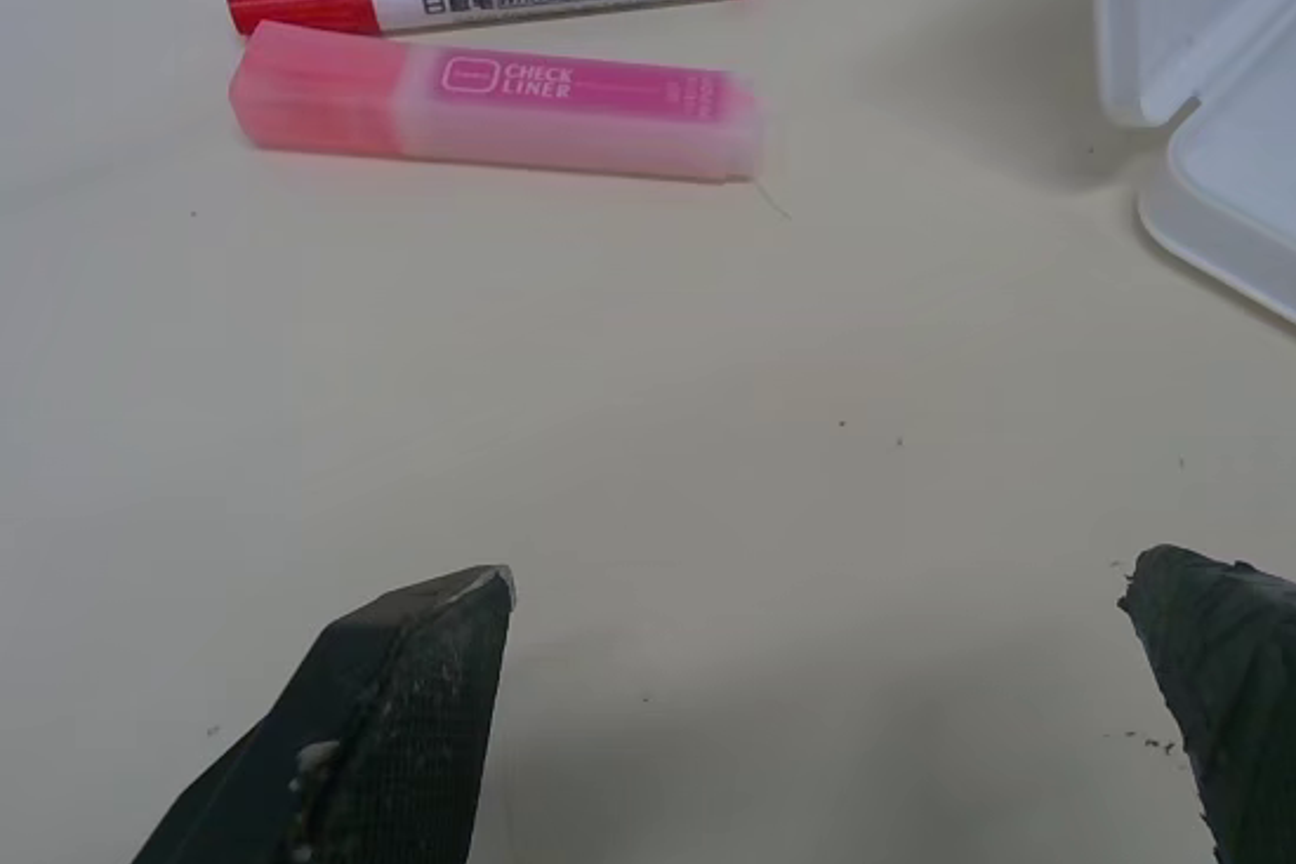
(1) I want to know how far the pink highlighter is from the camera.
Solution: 18.1 cm
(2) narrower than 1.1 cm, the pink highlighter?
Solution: no
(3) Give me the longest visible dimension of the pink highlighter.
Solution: 10.4 cm
